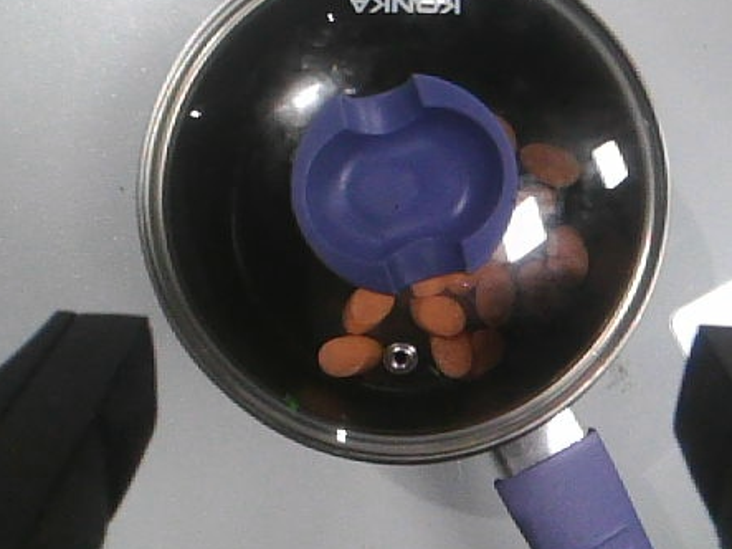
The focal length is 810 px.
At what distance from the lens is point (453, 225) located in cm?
22.3

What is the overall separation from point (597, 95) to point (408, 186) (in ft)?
0.27

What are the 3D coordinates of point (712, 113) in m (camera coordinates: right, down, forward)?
(0.154, -0.071, 0.348)

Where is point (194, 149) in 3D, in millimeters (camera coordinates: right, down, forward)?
(-59, -43, 280)

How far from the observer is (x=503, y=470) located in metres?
0.28

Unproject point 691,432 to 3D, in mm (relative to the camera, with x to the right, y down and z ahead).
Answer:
(41, 20, 102)

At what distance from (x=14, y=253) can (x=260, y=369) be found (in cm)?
15.3

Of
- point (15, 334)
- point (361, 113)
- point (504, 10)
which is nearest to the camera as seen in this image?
point (361, 113)

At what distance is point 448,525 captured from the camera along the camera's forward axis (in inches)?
14.13

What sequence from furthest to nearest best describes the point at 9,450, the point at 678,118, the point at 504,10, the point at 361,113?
the point at 678,118 > the point at 504,10 > the point at 361,113 > the point at 9,450

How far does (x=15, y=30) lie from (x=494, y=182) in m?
0.26

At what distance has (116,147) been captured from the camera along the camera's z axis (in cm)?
36.7

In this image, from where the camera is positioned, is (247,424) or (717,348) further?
(247,424)

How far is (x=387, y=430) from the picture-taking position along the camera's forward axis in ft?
0.90

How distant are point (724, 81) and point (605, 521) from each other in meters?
0.20

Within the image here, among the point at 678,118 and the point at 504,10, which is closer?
the point at 504,10

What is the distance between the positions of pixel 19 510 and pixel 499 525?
1.006 ft

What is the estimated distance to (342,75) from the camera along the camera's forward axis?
275mm

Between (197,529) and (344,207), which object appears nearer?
(344,207)

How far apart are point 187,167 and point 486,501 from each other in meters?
0.19

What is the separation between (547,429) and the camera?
0.913 ft

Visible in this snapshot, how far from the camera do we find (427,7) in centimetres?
26.8

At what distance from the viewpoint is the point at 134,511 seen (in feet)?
1.20
